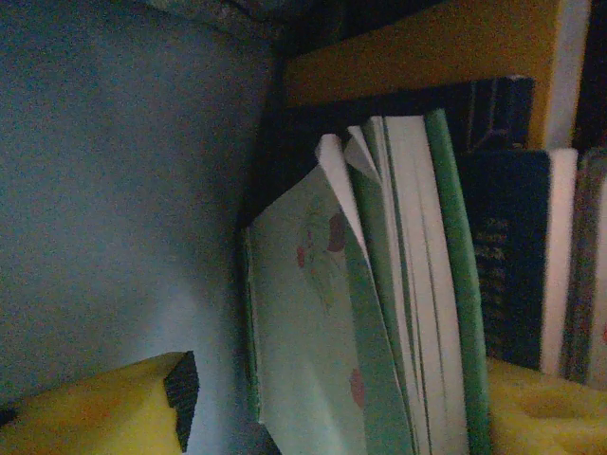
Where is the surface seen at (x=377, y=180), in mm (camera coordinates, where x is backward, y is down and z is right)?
(-63, -9, 13)

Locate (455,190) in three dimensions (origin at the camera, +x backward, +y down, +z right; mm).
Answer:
(-65, -7, 26)

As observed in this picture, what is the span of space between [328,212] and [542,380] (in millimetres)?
52

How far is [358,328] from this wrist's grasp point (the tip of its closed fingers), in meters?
0.028

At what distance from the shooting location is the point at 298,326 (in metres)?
0.103

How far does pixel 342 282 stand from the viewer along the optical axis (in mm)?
75

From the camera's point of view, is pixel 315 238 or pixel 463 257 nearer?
pixel 463 257

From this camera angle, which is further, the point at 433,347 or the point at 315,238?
the point at 315,238

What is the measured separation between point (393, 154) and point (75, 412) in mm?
73

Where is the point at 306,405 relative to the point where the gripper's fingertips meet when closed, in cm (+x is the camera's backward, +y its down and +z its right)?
(-1.2, 1.5, -0.1)

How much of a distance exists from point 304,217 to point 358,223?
2.5 cm

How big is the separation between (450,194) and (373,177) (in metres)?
0.014

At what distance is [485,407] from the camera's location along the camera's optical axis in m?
0.064

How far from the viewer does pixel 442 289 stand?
0.065 metres

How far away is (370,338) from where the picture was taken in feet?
0.224

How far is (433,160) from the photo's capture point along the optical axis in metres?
0.067

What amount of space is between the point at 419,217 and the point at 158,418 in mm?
61

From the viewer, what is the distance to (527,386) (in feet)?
0.227

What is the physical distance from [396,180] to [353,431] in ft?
0.180

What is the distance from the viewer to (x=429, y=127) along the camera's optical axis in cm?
6.6

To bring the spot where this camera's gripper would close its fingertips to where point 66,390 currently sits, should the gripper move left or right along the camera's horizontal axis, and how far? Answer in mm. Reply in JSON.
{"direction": "left", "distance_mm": 47}

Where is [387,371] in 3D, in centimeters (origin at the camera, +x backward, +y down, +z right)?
(-6.4, 2.4, 1.4)

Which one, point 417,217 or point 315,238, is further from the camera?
point 315,238

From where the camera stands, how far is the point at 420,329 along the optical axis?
0.206 ft
